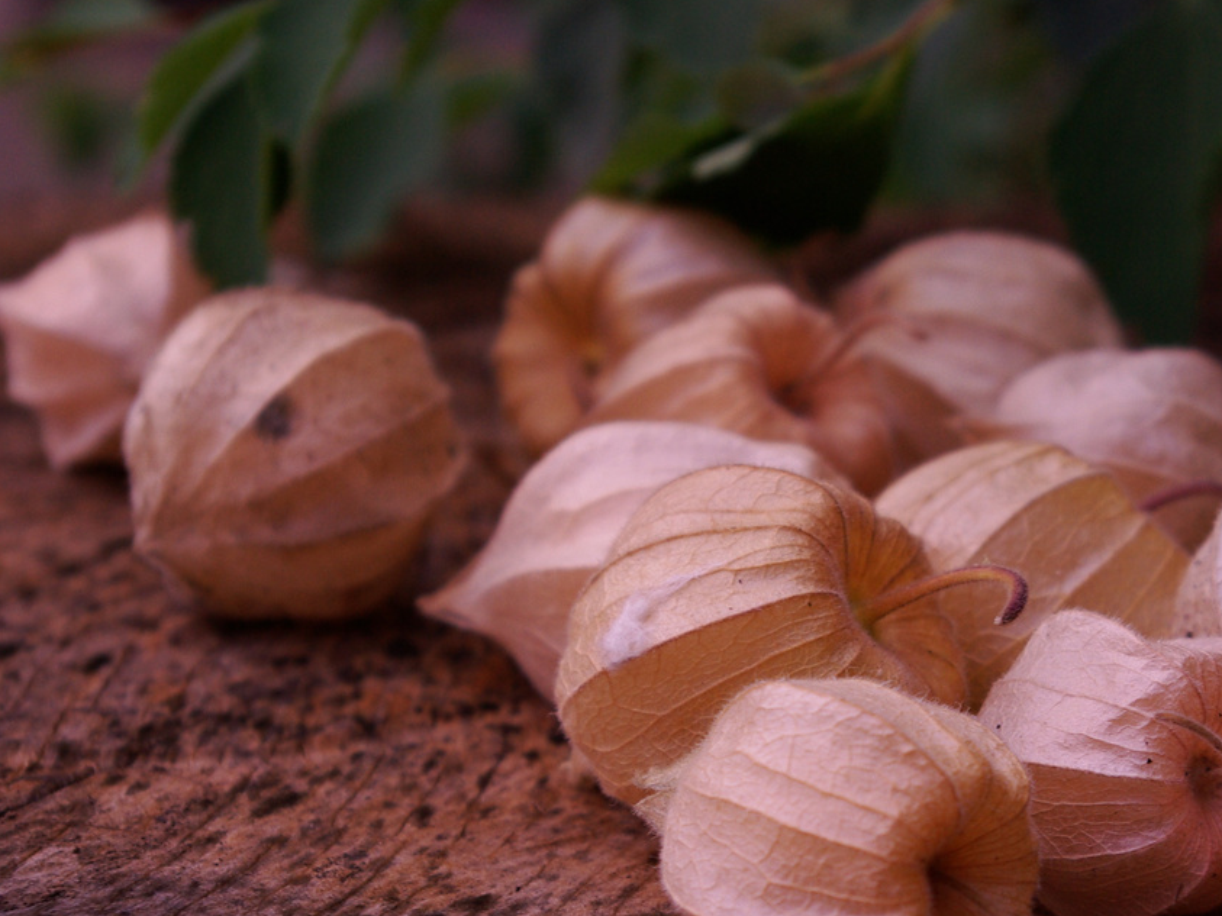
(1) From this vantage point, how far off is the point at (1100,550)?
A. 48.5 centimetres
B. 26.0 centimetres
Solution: B.
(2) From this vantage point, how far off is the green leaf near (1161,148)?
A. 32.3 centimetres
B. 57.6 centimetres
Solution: A.
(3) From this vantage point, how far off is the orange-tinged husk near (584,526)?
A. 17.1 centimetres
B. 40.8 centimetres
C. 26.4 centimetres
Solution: C.
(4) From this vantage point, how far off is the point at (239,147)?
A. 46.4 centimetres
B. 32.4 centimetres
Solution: B.
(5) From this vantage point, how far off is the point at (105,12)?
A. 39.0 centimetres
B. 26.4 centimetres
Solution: A.
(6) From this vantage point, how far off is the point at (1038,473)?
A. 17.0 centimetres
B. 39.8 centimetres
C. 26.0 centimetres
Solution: C.
